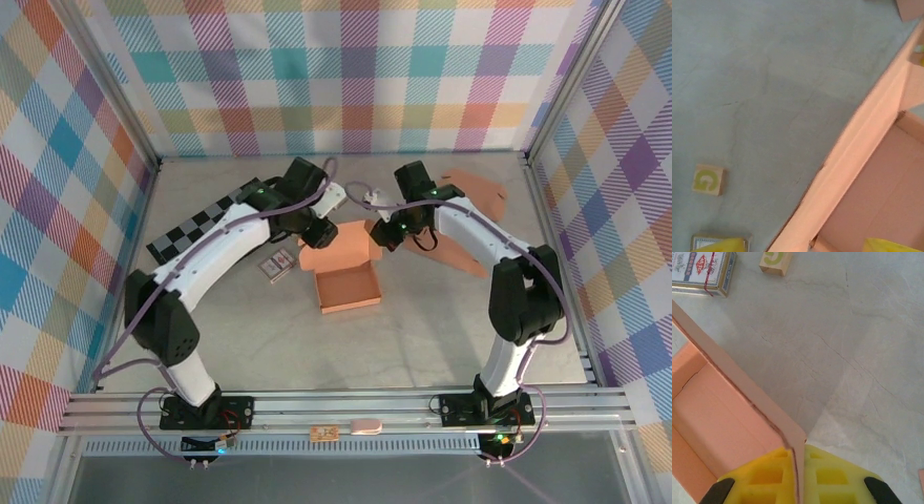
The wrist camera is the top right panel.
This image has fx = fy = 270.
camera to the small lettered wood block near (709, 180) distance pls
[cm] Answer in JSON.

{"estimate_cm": 27.6}

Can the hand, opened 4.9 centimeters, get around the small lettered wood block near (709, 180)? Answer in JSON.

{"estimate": true}

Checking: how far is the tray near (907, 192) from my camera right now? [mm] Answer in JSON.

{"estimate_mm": 273}

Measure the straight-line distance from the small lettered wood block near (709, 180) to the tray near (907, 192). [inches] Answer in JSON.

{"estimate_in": 8.1}

